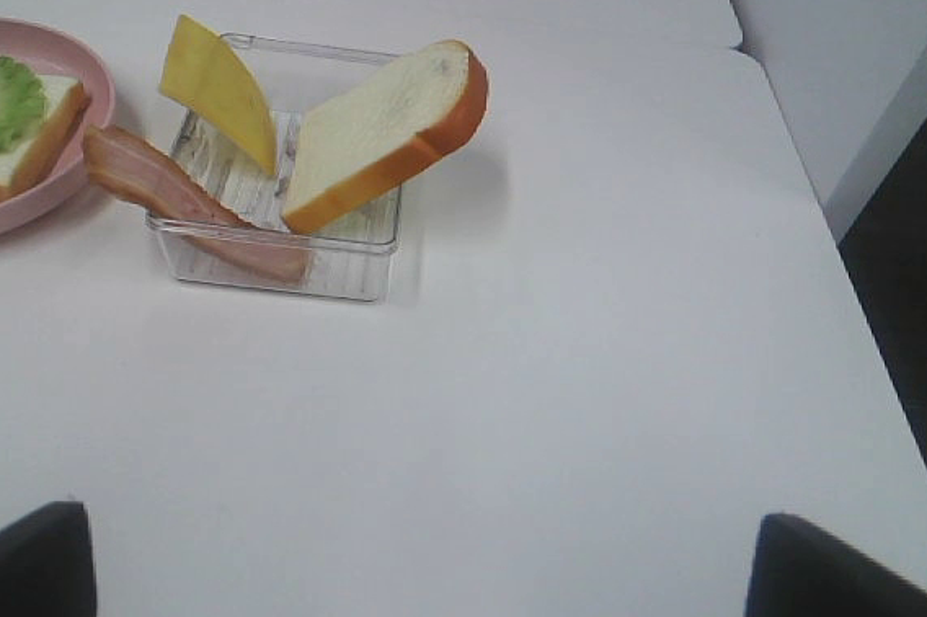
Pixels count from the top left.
Using column numbers that increase to the right, is the column of the yellow cheese slice at pixel <206, 77> the smaller number compared with the bread slice at pixel <420, 106>?

yes

To stop the bread slice at pixel <420, 106> from being pushed sideways into the reddish-brown bacon strip, which side of the bread slice at pixel <420, 106> should a stopper go on, right or left, as the camera sees it?

left

Which word, right or left, makes 'the yellow cheese slice at pixel <206, 77> is not to the ___ of the gripper' false from the camera's view?

left

If the items were numbered upward starting from the bottom of the picture, which of the yellow cheese slice at pixel <206, 77> or the reddish-brown bacon strip gets the smaller number?

the reddish-brown bacon strip

